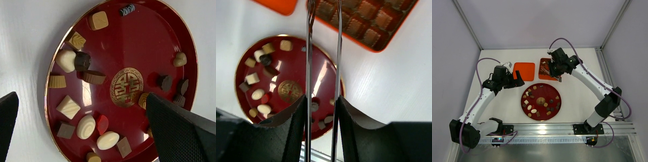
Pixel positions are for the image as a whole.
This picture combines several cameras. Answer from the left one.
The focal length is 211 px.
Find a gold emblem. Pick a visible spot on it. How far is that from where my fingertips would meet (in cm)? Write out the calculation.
Where the fingertips would meet: pixel (82, 97), depth ~ 14.9 cm
Gold emblem: pixel (126, 86), depth ~ 36.1 cm
Forward = object depth - fingertip depth = 36.1 - 14.9 = 21.2 cm
Right of the fingertips ~ 7.3 cm
Down from the fingertips ~ 0.8 cm
Straight-line distance = sqrt(forward**2 + right**2 + down**2) = sqrt(21.2**2 + 7.3**2 + 0.8**2) = 22.4 cm
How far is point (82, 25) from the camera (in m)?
0.304
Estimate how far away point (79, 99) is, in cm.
32.4
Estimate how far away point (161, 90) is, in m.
0.378
